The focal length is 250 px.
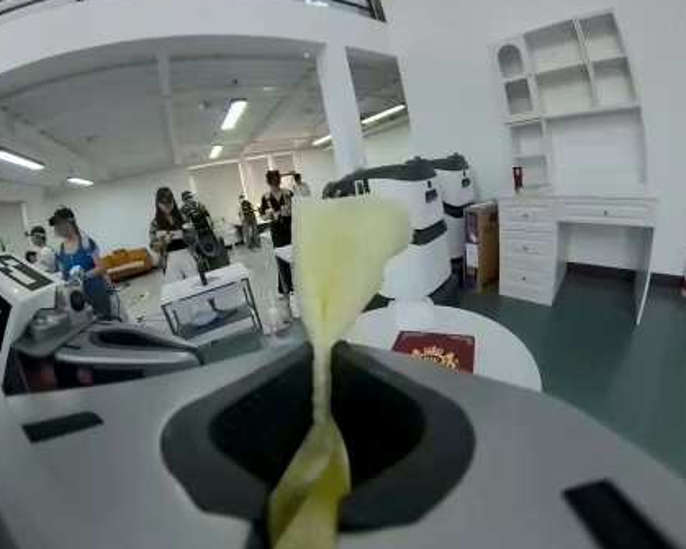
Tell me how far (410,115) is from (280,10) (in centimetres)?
169.4

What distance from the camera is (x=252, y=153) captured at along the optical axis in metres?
4.574

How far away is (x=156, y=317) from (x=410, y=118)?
13.268 feet

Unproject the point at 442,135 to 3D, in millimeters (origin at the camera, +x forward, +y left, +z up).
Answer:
(2108, -1020, 1335)

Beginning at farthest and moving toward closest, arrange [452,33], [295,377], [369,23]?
[369,23], [452,33], [295,377]

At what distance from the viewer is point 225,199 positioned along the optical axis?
5146mm

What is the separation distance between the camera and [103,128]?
7.113 ft

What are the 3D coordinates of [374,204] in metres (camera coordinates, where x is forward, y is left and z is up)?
(0.118, -0.016, 0.034)

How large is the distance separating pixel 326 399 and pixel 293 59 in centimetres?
335.8

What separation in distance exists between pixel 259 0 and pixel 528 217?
2674 millimetres

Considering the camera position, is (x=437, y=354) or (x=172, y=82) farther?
(x=172, y=82)

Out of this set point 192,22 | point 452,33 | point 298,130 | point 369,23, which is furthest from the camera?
point 298,130

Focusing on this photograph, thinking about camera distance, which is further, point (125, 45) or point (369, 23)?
point (369, 23)

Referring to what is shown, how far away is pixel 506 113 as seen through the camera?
57.05 inches

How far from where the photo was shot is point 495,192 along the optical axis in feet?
6.359

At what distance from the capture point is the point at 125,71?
1313mm

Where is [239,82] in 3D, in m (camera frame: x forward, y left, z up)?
(2.444, 1.354, 2.458)

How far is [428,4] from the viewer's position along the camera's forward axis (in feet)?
4.837

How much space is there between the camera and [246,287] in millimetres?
1899

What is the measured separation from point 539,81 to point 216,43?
252.6 cm

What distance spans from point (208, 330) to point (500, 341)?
1938 millimetres

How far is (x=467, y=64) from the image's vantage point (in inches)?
61.62
